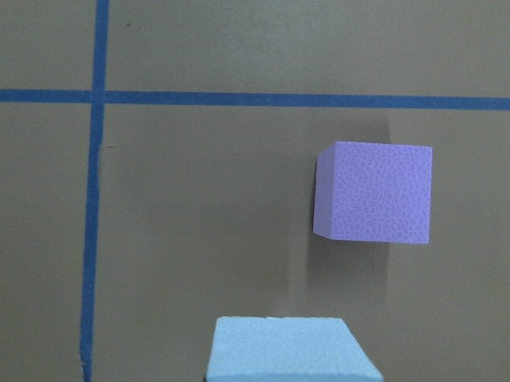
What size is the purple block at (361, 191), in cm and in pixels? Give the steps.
Actual span ≈ 7.5 cm
Edge pixels: (316, 189), (430, 195)
Span in pixels = √((430 − 316)² + (195 − 189)²) = 114 px
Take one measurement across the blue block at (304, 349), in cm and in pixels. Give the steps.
Actual span ≈ 4.6 cm
Edge pixels: (212, 349), (361, 349)
Span in pixels = 361 − 212 = 149 px
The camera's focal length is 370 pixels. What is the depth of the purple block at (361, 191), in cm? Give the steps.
Depth = focal length × actual span / span in pixels = 370 × 7.5 / 114 = 24.3 cm
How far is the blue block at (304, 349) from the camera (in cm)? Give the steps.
Depth = focal length × actual span / span in pixels = 370 × 4.6 / 149 = 11.4 cm
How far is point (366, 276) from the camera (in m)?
0.283
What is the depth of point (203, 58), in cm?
28.5
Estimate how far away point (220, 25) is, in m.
0.286
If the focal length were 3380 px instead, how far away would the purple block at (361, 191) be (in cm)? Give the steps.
Depth = focal length × actual span / span in pixels = 3380 × 7.5 / 114 = 222.4 cm
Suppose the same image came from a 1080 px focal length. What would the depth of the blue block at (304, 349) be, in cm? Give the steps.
Depth = focal length × actual span / span in pixels = 1080 × 4.6 / 149 = 33.3 cm
